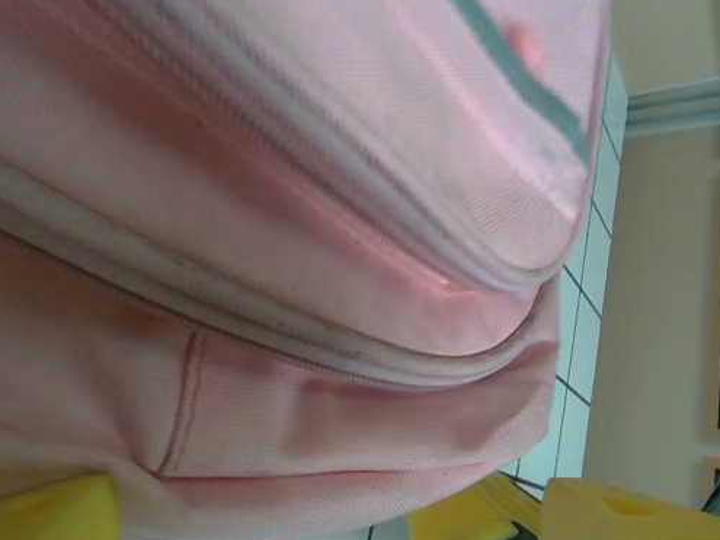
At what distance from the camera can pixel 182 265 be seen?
0.317 feet

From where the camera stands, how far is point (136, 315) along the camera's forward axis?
0.321 ft

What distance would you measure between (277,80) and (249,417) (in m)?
0.062

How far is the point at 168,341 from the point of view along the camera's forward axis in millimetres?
101

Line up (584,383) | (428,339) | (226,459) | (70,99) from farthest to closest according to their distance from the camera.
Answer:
(584,383), (428,339), (226,459), (70,99)

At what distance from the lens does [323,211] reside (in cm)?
12.0

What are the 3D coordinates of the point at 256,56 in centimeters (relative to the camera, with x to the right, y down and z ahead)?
(-1.7, -3.4, 9.3)

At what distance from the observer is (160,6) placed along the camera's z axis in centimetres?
8.3

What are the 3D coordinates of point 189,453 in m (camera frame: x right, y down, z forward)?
(-0.031, 0.034, 0.103)

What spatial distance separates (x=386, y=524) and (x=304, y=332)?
222 millimetres

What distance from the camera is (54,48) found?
0.083 metres

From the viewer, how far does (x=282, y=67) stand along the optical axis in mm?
96

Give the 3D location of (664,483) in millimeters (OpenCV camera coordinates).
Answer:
(333, 235, 640)

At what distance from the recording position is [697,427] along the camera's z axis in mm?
647

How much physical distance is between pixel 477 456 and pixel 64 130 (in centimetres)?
12.1

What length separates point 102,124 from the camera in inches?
3.49

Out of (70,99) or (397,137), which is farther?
(397,137)

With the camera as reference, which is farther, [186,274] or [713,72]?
[713,72]

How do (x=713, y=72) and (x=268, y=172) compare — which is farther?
(x=713, y=72)

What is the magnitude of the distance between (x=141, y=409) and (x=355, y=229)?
5.7cm

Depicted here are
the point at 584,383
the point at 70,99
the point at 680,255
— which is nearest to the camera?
the point at 70,99

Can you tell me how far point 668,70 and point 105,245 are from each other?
0.828 metres

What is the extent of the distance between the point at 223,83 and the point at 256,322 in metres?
0.043
